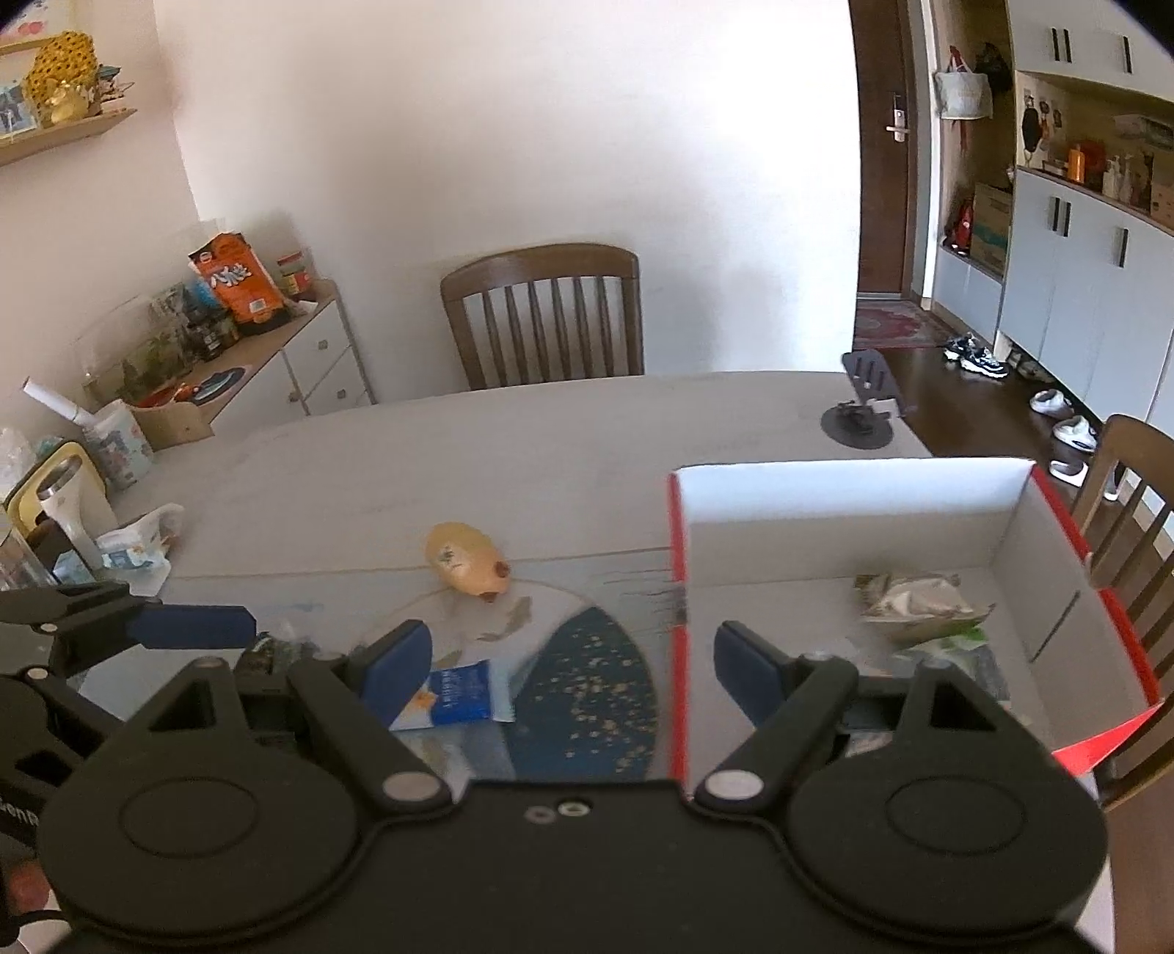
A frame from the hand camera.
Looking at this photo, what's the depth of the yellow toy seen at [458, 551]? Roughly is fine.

about 41 centimeters

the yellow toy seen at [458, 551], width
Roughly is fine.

about 5 centimeters

